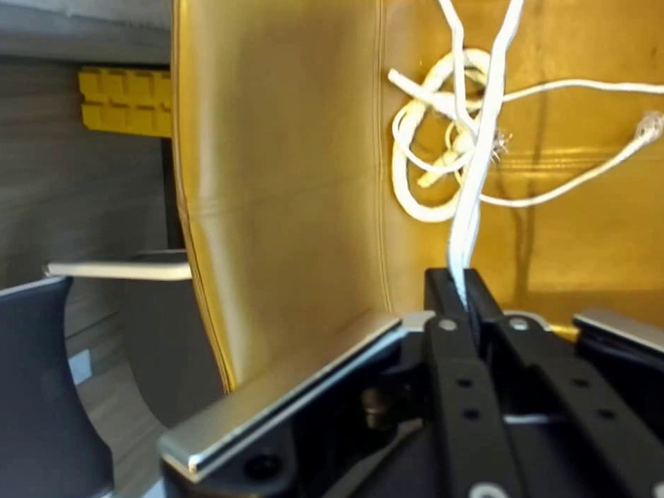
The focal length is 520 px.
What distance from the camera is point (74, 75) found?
50.58 inches

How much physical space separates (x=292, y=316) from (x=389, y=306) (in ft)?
0.567

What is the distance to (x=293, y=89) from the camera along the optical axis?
0.472m

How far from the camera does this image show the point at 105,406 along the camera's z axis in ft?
4.991

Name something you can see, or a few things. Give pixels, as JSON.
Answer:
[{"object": "thin white rope", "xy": [480, 162]}]

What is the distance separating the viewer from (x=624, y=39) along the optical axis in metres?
0.494

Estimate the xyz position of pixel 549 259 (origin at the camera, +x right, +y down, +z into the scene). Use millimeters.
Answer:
(249, 12, 575)

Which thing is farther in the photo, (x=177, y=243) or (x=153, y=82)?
(x=177, y=243)

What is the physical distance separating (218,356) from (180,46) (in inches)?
9.66

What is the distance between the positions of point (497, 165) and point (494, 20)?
0.152 meters

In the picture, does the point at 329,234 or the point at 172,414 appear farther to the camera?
the point at 172,414

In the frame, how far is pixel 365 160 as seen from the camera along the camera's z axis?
58.8cm

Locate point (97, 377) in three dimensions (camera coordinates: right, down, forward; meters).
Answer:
(-0.647, 0.358, 1.480)

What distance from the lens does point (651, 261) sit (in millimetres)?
536

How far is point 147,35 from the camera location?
1.994 ft

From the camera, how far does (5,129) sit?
1160mm

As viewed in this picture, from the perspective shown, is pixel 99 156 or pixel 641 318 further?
pixel 99 156

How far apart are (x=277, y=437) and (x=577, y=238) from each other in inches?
21.57
